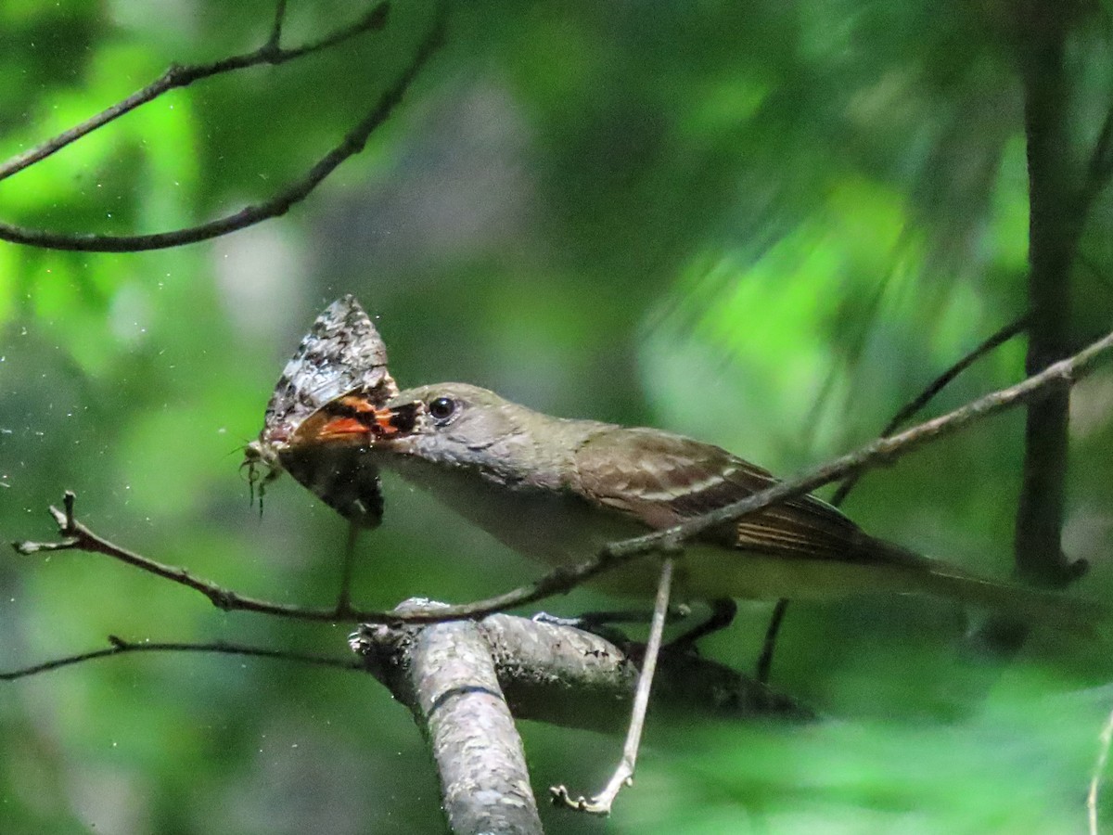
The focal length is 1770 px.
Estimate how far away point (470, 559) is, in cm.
46.6
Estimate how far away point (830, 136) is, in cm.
33.4
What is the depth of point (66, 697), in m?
0.508
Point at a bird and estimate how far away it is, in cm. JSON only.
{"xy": [647, 494], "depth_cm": 42.2}
